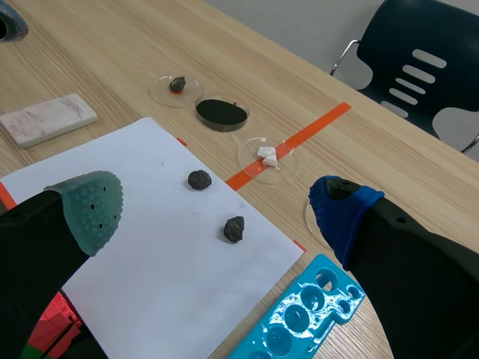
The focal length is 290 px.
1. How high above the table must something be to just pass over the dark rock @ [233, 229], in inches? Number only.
0.7
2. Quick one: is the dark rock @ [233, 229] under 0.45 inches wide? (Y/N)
N
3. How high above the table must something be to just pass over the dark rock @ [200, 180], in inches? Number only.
0.8
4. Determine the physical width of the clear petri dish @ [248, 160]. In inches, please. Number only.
3.5
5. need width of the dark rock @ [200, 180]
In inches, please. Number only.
1.0
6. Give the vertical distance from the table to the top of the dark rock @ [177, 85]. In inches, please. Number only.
0.7
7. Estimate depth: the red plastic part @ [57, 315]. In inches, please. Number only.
10.1
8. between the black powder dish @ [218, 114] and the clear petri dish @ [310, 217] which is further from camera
black powder dish
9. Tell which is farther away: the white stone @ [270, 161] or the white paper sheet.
white stone
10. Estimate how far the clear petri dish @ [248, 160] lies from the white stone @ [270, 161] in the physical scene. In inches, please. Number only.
1.3
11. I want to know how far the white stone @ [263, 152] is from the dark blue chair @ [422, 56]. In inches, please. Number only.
33.9
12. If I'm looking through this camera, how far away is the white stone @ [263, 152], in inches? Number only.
16.6
